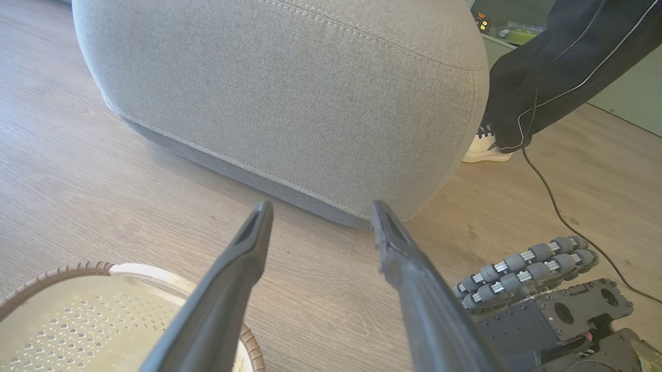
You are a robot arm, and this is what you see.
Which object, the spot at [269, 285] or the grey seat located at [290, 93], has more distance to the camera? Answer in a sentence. Of the pair the spot at [269, 285] and the grey seat located at [290, 93], the one farther out is the spot at [269, 285].
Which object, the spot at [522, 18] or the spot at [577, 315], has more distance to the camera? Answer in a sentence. Of the pair the spot at [522, 18] and the spot at [577, 315], the one farther out is the spot at [522, 18].
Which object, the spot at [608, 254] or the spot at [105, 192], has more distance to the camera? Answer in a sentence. Of the pair the spot at [608, 254] and the spot at [105, 192], the one farther out is the spot at [608, 254].
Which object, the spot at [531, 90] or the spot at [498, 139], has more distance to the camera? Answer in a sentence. Of the pair the spot at [531, 90] and the spot at [498, 139], the one farther out is the spot at [498, 139].
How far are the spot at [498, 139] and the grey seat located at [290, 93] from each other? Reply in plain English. Straight-line distance, the spot at [498, 139] to the grey seat located at [290, 93]: 689 millimeters.
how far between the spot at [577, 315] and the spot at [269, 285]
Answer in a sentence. The Euclidean distance from the spot at [577, 315] to the spot at [269, 285] measures 402 millimeters.
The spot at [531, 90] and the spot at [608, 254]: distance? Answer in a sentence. The segment joining the spot at [531, 90] and the spot at [608, 254] has a length of 488 millimeters.
